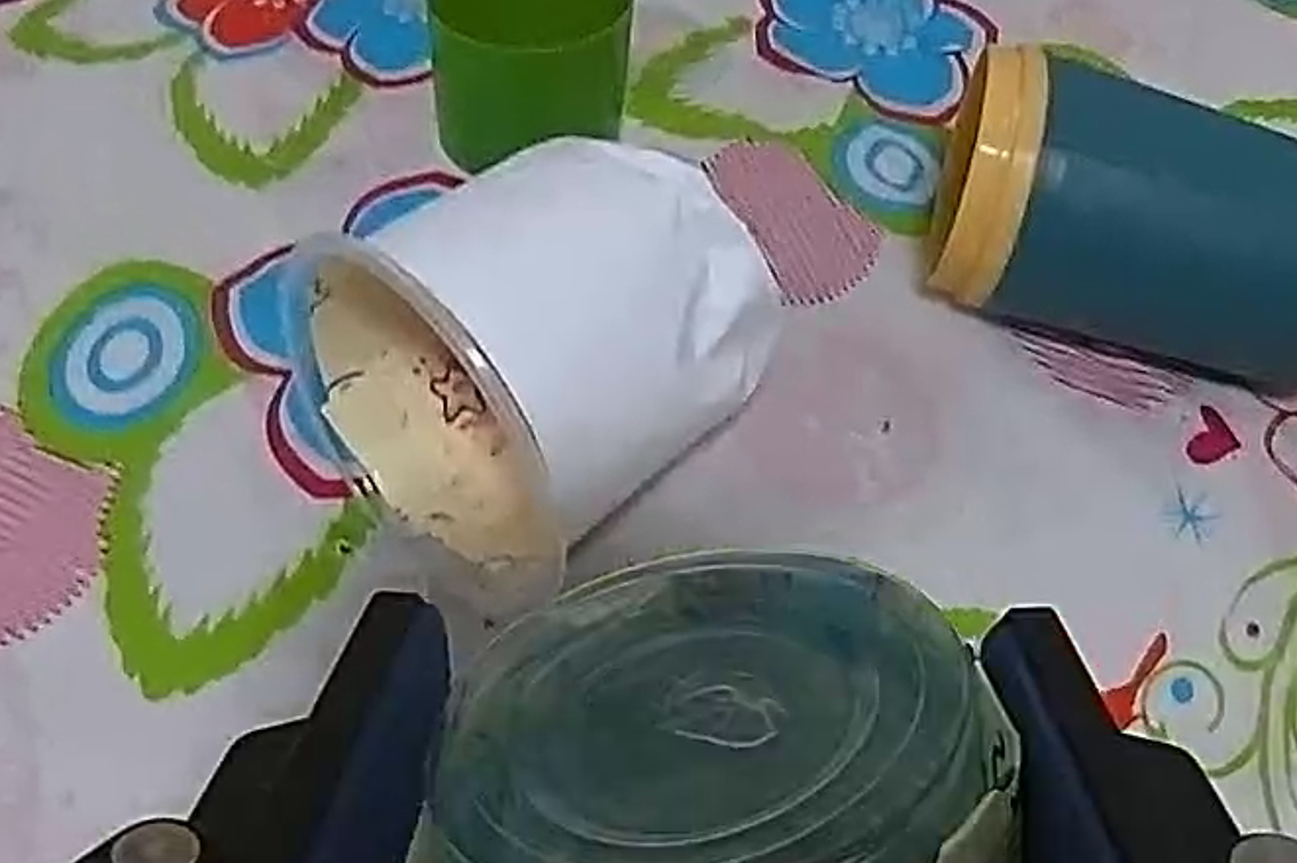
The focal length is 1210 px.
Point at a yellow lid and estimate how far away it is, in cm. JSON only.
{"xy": [989, 167], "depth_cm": 25.3}
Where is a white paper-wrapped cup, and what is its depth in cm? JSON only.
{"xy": [532, 344], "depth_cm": 19.0}
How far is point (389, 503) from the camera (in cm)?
23.7
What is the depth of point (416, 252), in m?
0.195
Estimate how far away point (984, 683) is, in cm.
10.7
